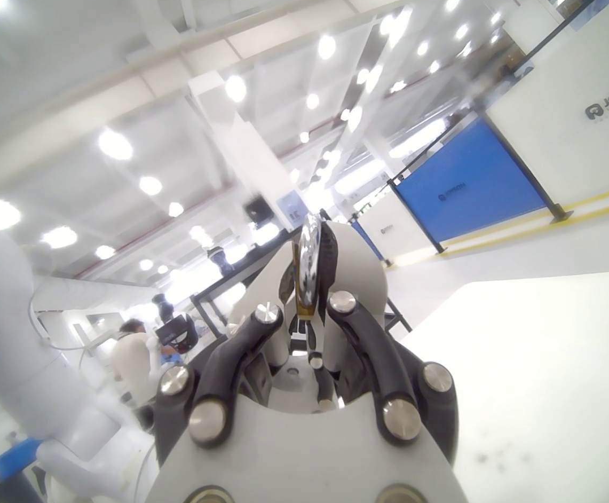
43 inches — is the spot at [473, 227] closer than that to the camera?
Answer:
nope
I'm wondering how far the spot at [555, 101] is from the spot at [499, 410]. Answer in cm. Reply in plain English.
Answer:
Between the spot at [499, 410] and the spot at [555, 101], the distance is 215.3 centimetres.
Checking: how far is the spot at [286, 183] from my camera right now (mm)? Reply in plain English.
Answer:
The camera sees the spot at [286, 183] at a depth of 2863 millimetres.
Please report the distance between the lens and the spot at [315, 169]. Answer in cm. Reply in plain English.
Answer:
The spot at [315, 169] lies at roughly 554.7 centimetres from the camera.
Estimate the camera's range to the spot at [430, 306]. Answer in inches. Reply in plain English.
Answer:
The estimated depth of the spot at [430, 306] from the camera is 85.8 inches.
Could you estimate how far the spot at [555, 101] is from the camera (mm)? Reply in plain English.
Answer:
In this image, the depth of the spot at [555, 101] is roughly 1462 millimetres.
